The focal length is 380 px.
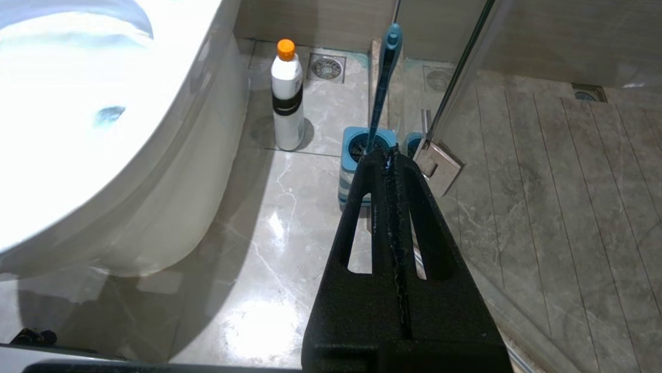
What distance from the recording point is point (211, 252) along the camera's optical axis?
756mm

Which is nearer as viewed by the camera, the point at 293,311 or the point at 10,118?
the point at 10,118

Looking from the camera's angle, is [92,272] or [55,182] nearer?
[55,182]

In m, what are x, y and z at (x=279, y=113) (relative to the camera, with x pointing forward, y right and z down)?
(0.765, -0.102, -0.147)

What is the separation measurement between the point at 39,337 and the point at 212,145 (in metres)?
0.42

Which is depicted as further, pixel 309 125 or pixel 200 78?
pixel 309 125

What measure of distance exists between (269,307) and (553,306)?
0.54 meters

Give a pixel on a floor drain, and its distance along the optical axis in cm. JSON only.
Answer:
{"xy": [326, 68], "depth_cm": 100.6}

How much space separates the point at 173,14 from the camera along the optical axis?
0.50m

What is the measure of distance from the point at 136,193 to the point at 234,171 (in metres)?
0.40

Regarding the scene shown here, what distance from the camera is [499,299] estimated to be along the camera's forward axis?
71.2cm

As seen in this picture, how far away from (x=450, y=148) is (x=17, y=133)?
1.996ft

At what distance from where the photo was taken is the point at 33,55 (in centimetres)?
57.9

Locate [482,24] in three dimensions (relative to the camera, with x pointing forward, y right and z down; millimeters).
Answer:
(362, 151, -160)

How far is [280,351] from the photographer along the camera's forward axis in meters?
0.68

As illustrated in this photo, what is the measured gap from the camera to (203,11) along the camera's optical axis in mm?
507

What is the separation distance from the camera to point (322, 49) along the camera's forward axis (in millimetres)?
1034

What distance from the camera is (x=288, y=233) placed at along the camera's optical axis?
2.583ft
